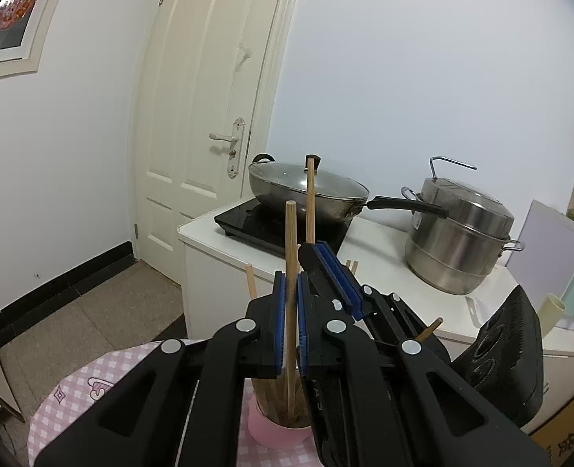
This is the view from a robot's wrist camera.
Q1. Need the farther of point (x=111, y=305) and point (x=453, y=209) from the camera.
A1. point (x=111, y=305)

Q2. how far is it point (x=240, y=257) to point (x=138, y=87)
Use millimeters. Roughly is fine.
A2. about 1297 mm

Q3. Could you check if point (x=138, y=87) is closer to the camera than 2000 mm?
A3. yes

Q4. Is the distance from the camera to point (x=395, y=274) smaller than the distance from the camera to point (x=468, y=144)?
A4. yes

